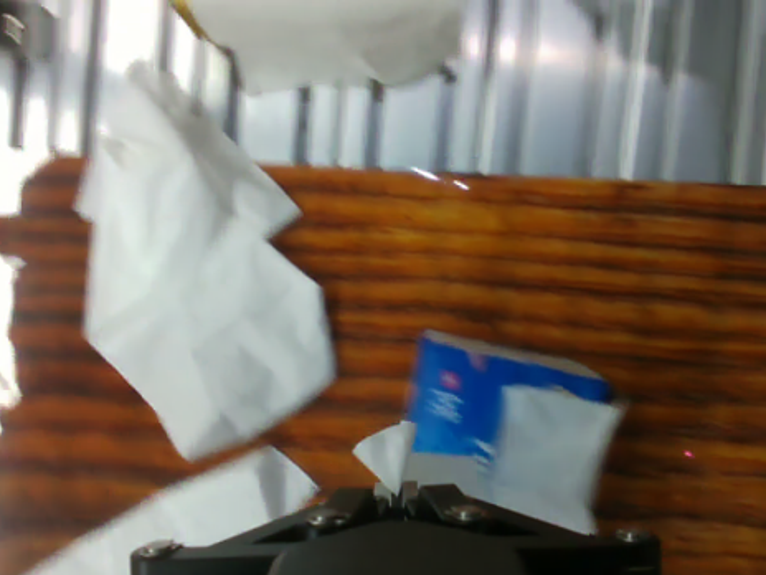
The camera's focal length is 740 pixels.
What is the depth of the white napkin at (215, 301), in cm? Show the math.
True size ~ 17.6 cm
Opposite edges: (95, 153), (300, 406)
Size in pixels = sqrt((300 - 95)**2 + (406 - 153)**2) = 326 px
Distance from the camera = focal length * true size / size in pixels = 740 * 17.6 / 326 = 40.0 cm
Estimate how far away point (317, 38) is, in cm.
37.6
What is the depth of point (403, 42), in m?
0.381
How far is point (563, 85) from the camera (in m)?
0.413
